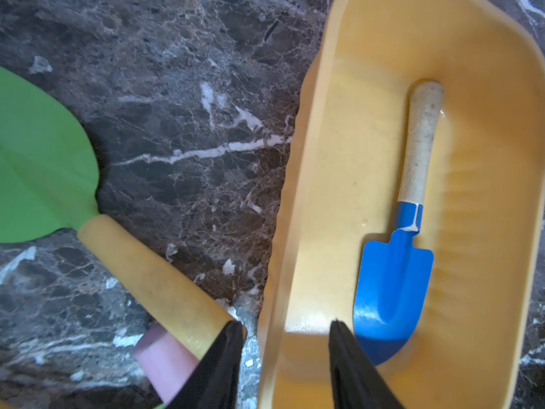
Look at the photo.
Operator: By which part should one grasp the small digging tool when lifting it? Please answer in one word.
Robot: Handle
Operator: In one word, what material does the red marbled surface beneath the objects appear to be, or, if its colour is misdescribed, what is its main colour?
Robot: Grey
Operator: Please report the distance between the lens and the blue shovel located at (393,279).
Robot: about 17.2 cm
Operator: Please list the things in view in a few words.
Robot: Yellow tray, blue shovel, green tool with a wooden-looking handle, pink object, dark gripper fingers, marbled surface
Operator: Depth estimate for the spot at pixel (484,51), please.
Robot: about 12.7 cm
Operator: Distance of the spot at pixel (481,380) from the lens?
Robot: about 14.0 cm
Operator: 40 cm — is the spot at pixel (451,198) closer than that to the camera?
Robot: yes
